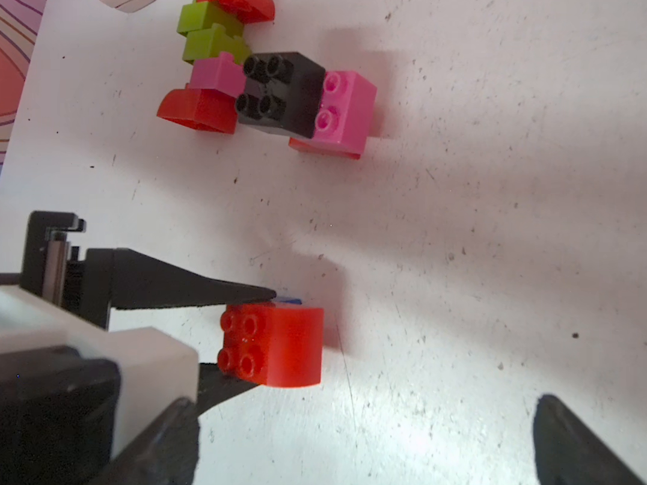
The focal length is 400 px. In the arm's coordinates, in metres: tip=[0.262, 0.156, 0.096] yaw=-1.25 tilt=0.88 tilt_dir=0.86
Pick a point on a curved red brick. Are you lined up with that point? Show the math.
Curved red brick: at (277, 347)
Spot straight below the gripper: (486, 370)
Gap right in the image ≈ -0.085 m
Gap up in the image ≈ 0.006 m
Image right, in the arm's axes = (cos(yaw), sin(yaw)) = (cos(-1.25), sin(-1.25)) = (0.315, -0.949)
Image up, in the arm's axes = (-sin(yaw), cos(yaw)) = (0.949, 0.315)
Move = gap right × image right + gap up × image up = -0.085 × (0.315, -0.949) + 0.006 × (0.949, 0.315) = (-0.021, 0.083) m
Target = tip + move = (0.262, 0.156) + (-0.021, 0.083) = (0.241, 0.239) m
Distance to move = √((-0.021)² + 0.083²) = 0.086 m
Lined up (within 0.02 m)? 0.086 ≥ 0.02, so no
